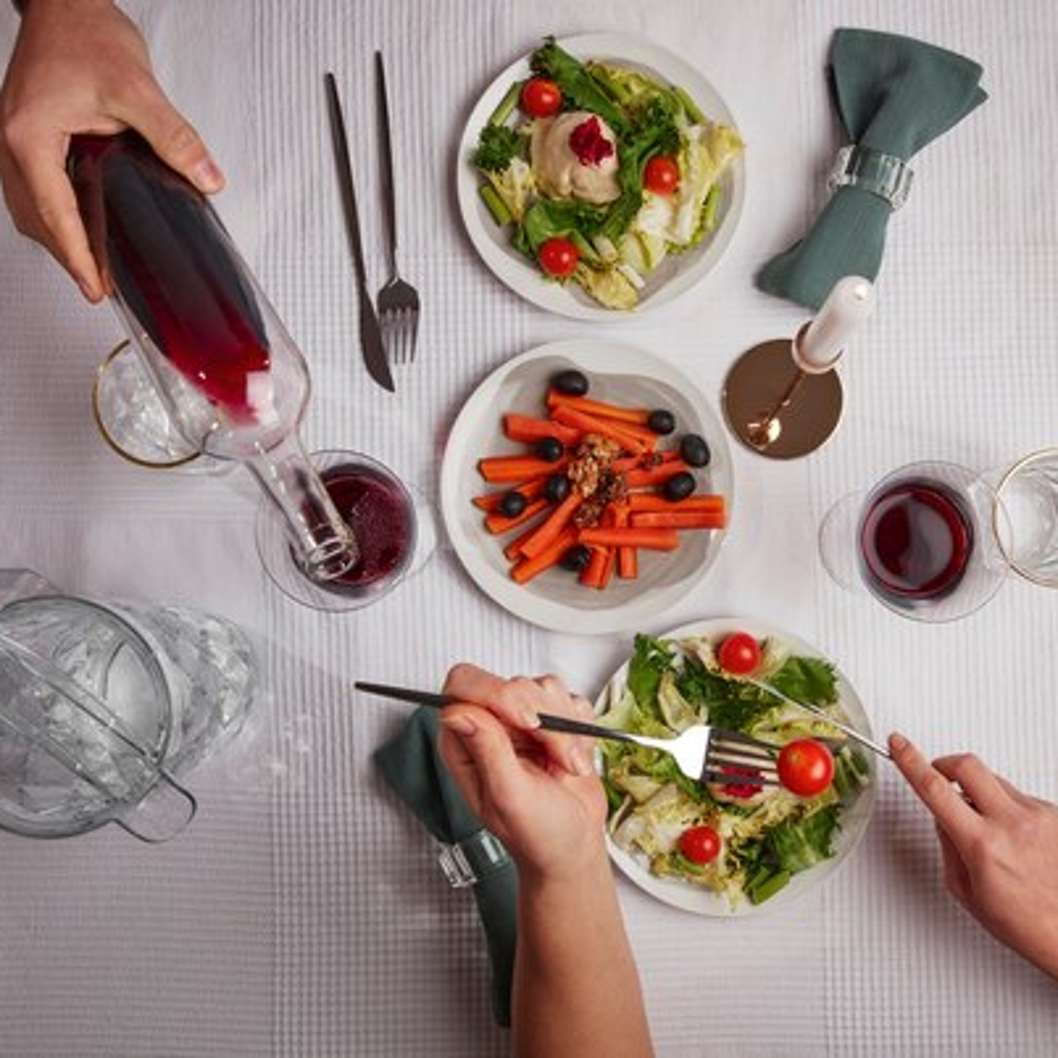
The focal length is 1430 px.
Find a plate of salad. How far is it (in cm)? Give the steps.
Location: (732, 819)
Edges: (717, 619), (748, 914)
Span in pixels = √((748 - 717)² + (914 - 619)²) = 297 px
Actual span ≈ 18.3 cm
Depth = focal length × actual span / span in pixels = 1430 × 18.3 / 297 = 88.1 cm
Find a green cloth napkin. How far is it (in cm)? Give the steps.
Location: (453, 827)
Edges: (406, 725), (509, 1025)
Span in pixels = √((509 - 406)² + (1025 - 725)²) = 317 px
Actual span ≈ 19.7 cm
Depth = focal length × actual span / span in pixels = 1430 × 19.7 / 317 = 88.9 cm
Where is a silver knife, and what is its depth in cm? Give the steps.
Location: (353, 222)
Edges: (330, 75), (385, 388)
Span in pixels = √((385 - 330)² + (388 - 75)²) = 318 px
Actual span ≈ 20.4 cm
Depth = focal length × actual span / span in pixels = 1430 × 20.4 / 318 = 91.7 cm
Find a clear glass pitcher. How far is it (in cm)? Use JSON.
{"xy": [75, 701], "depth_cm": 78.6}
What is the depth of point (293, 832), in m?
0.908
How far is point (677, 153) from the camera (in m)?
0.901
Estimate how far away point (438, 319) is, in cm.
92.3
